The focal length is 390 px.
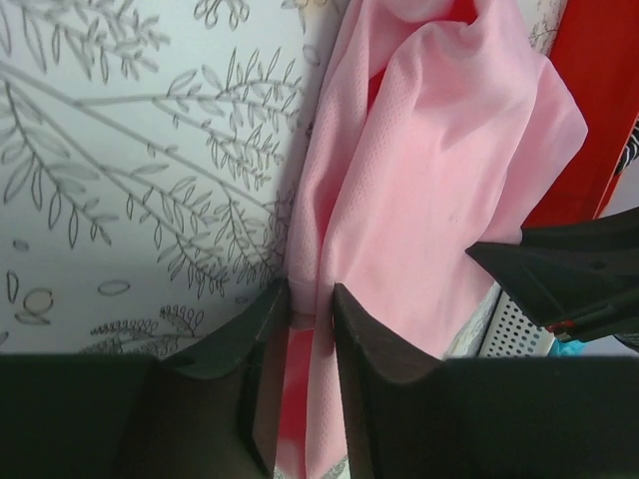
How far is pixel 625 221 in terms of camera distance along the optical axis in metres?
0.266

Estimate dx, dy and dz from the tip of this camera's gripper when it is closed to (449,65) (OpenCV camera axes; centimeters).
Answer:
(5.5, -8.7, 0.2)

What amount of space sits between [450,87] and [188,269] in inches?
5.09

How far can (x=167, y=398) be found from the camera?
0.035 metres

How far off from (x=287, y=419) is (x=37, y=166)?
0.450ft

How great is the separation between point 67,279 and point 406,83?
12.0 centimetres

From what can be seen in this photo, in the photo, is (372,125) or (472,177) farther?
(472,177)

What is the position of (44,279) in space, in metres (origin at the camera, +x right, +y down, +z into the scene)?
(-0.059, 0.008, 0.085)

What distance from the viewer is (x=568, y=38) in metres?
0.326

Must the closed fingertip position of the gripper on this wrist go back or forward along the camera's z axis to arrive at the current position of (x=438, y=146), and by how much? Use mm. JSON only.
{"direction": "forward", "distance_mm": 46}

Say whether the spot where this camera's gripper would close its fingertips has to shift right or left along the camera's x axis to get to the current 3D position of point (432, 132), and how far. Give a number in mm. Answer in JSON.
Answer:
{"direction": "right", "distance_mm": 58}

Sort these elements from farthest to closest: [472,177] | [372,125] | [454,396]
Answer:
1. [472,177]
2. [372,125]
3. [454,396]

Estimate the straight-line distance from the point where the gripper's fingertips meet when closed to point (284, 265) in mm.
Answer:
13

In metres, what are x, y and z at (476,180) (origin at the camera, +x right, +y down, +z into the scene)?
(0.102, -0.039, 0.242)

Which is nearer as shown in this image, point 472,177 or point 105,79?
point 105,79

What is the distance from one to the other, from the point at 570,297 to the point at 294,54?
0.262 metres

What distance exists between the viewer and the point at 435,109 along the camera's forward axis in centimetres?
17.2

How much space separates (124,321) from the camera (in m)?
0.104

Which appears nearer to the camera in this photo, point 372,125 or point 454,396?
point 454,396

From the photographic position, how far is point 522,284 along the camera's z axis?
0.286 meters

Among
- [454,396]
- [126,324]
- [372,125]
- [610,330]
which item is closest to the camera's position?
[454,396]

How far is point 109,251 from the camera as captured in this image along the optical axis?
0.094 metres

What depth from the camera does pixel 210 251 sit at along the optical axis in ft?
0.390

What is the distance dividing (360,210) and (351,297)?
1.39 inches

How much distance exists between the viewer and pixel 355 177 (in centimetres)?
13.8

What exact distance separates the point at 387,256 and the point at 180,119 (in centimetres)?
12.0

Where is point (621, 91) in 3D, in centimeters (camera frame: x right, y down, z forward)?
(24.1, -11.8, 30.1)
